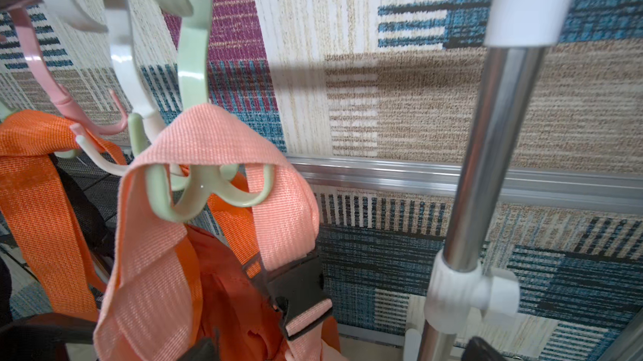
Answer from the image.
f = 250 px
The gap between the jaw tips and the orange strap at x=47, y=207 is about 29.5 cm.
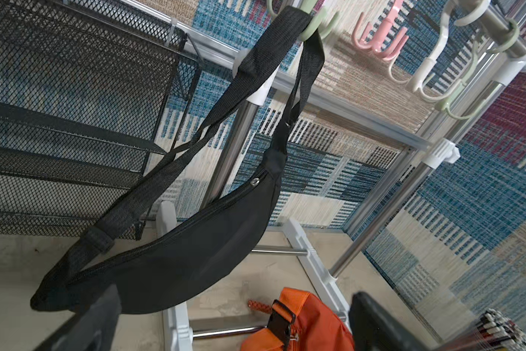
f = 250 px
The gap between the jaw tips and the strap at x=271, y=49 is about 20.7 cm.
